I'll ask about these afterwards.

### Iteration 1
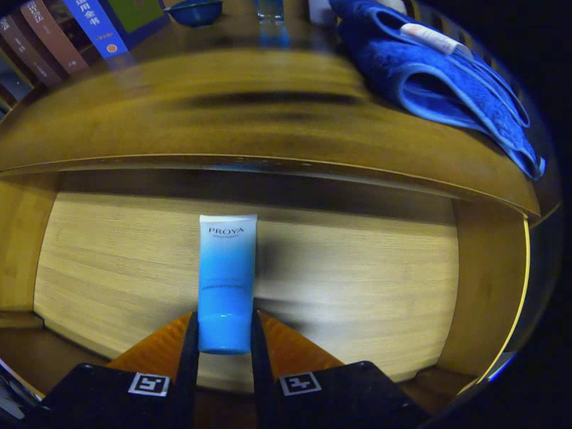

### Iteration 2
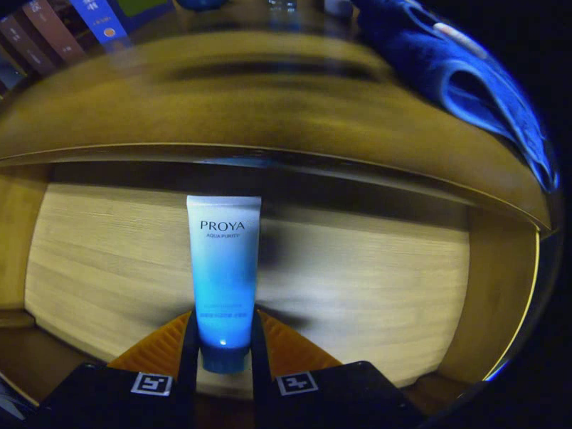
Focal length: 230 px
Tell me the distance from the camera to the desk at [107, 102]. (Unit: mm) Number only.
68

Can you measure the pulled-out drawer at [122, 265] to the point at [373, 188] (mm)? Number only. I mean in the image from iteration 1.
259

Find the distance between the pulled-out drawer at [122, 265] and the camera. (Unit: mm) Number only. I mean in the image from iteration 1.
175

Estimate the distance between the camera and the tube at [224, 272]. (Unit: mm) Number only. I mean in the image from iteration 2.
108

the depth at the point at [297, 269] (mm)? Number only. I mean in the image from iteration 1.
189

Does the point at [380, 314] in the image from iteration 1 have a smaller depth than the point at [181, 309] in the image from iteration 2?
No

